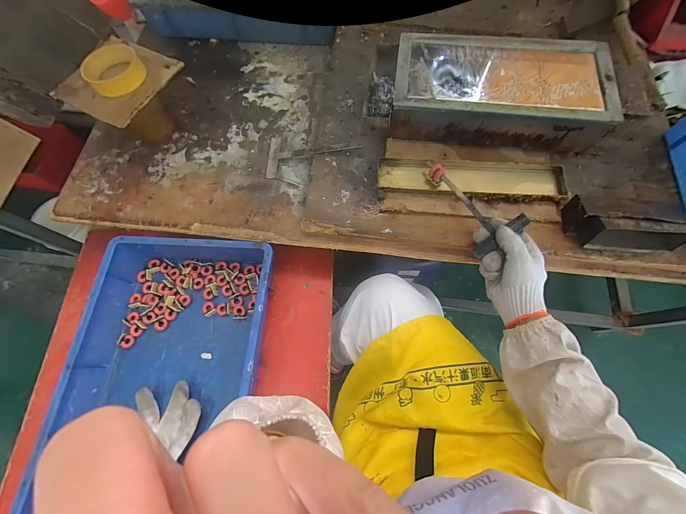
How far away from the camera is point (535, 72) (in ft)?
1.500

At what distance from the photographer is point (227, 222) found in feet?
1.674

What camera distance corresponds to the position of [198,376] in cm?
49.6

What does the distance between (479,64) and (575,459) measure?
56.4 centimetres

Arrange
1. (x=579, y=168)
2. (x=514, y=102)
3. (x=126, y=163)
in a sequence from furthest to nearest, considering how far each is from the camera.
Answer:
(x=126, y=163) → (x=579, y=168) → (x=514, y=102)

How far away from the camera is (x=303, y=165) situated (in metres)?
0.548

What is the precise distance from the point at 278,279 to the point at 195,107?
0.405m

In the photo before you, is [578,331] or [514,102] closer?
[514,102]

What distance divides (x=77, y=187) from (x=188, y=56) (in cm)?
37.6

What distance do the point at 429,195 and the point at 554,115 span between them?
20.5 centimetres

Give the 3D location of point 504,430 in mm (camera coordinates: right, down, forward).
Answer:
(216, 233, 389)

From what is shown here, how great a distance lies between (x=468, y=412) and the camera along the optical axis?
40.3cm

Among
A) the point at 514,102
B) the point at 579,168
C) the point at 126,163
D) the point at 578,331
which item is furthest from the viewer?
the point at 578,331

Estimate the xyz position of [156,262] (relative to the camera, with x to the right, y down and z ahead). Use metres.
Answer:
(-0.361, 0.010, 0.562)

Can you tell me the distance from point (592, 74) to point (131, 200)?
31.50 inches

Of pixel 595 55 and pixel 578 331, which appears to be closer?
pixel 595 55

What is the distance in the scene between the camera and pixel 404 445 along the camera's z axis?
0.406 metres

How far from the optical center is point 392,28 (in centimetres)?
62.5

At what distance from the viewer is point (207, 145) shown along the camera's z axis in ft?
1.880

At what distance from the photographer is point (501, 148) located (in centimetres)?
50.3

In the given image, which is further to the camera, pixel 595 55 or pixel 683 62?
pixel 683 62

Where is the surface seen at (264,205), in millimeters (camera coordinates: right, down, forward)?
(-140, -92, 518)

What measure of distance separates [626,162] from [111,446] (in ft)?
2.315
